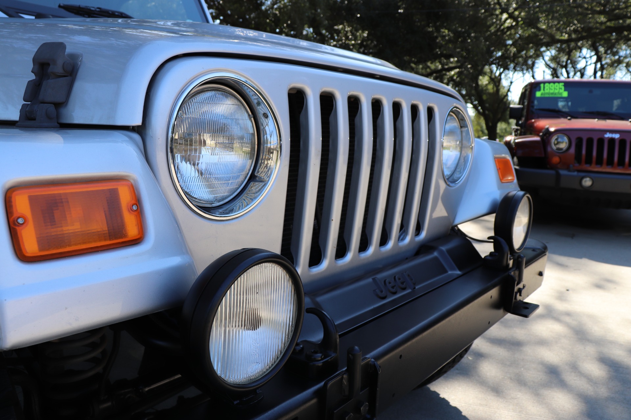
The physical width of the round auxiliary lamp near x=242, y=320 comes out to 5.9 in.
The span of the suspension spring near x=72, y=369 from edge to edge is 4.8 in.
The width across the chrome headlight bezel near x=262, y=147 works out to 8.1 in.
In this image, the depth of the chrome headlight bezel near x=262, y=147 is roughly 42.0 in.
